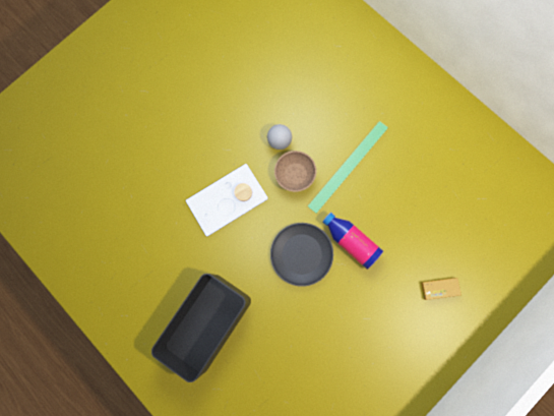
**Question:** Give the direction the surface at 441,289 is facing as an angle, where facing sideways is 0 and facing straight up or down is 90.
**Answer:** ~90 deg

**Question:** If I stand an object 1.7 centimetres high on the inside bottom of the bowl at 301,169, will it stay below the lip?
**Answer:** yes

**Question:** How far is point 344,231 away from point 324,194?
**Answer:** ~11.3 centimetres

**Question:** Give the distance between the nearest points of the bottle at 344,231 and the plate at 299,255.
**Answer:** ~0.9 centimetres

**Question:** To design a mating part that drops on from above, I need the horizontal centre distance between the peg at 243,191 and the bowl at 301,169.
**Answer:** ~13.0 centimetres

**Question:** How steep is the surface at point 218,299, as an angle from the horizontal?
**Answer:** ~0 deg

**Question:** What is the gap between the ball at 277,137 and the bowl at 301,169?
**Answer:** ~1.4 centimetres

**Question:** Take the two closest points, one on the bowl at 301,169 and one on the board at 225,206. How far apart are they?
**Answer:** ~4.5 centimetres

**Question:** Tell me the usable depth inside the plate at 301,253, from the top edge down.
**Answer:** ~0.9 centimetres

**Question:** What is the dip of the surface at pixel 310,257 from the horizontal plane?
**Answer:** ~0 deg

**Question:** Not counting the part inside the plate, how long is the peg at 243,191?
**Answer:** ~1.5 centimetres

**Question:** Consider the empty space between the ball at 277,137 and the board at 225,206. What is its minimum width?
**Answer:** ~7.2 centimetres

